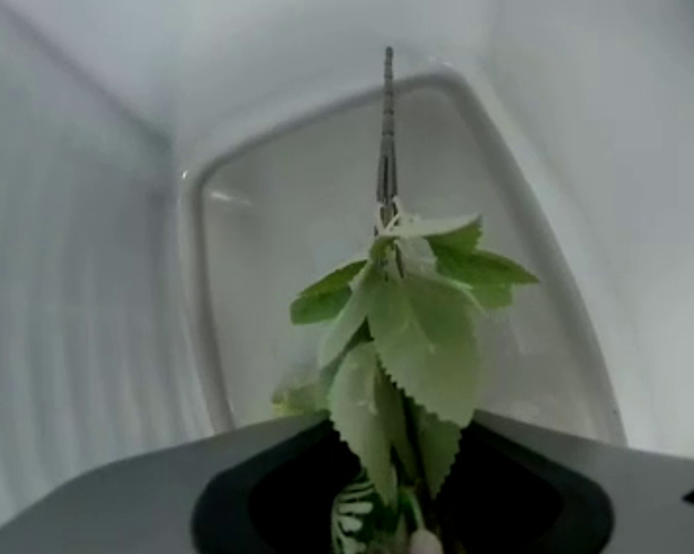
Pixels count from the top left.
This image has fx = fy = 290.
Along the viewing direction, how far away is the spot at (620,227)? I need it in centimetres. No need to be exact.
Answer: About 22 cm from the camera.
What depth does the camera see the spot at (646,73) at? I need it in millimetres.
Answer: Close to 136 mm.
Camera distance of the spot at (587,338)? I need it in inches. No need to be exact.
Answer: About 10 in.
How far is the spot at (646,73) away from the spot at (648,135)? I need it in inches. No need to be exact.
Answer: They're about 2 in apart.
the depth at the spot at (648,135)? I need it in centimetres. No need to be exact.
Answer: Its depth is about 16 cm.
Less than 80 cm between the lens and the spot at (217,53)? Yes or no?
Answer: Yes.
